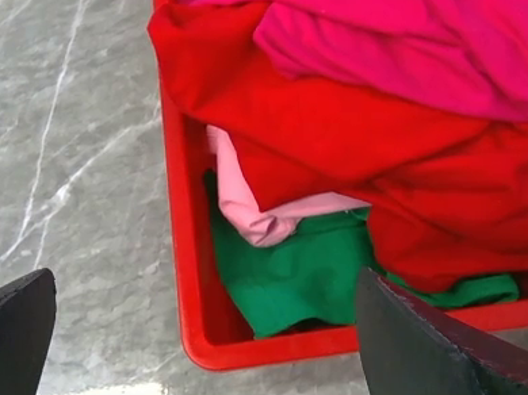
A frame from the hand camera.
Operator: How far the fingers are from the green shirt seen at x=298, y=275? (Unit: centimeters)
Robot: 20.8 centimeters
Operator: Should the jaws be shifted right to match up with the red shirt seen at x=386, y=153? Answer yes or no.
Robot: Yes
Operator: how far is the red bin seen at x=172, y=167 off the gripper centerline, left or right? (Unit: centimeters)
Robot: Left: 2.7 centimeters
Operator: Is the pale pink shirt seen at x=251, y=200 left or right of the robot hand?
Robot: Right
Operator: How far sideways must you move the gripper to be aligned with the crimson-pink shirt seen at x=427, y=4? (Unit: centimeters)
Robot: Right: 12.2 centimeters
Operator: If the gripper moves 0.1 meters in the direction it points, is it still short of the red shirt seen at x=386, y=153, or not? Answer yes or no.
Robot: Yes
